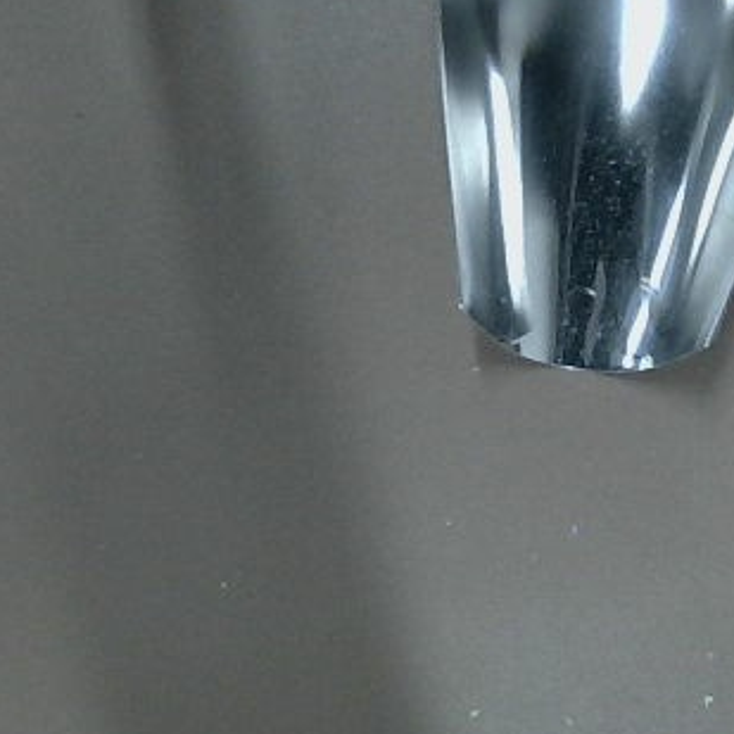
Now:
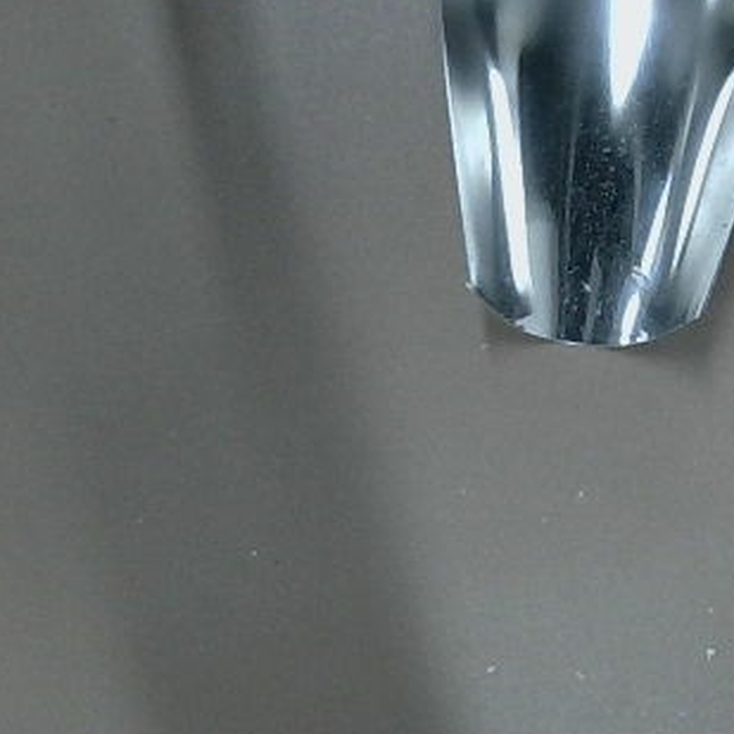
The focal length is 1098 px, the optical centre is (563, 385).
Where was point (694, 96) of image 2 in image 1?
[710, 106]
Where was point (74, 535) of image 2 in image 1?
[32, 560]
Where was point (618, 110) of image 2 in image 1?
[626, 119]
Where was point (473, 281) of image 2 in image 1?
[466, 301]
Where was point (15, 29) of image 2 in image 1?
out of view
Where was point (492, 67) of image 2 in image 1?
[493, 70]
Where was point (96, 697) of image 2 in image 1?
[51, 733]
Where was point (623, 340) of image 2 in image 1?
[626, 366]
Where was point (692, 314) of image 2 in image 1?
[701, 342]
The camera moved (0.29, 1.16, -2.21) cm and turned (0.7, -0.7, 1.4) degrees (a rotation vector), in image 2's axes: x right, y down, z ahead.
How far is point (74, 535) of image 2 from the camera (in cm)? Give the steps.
Match in image 1: (32, 560)
Lens distortion: small
With the camera's turn undone = (32, 560) rotated by (-0.7, 0.7, -1.4) degrees = (52, 585)
Disparity in y = 585 - 535 = 50 px
Pixels from centre = 585 - 385 = 200 px
Depth = (focal length × move down - pixels from centre × move ahead) / disparity = (1098 × 1.16 - 200 × (-2.21)) / 50 = (1273.68 - (-442)) / 50 = 1715.68 / 50 = 34.3 cm
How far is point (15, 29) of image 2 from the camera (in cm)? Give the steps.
Match in image 1: out of view, so can't triangulate
Depth by eye ≈ 33.3 cm
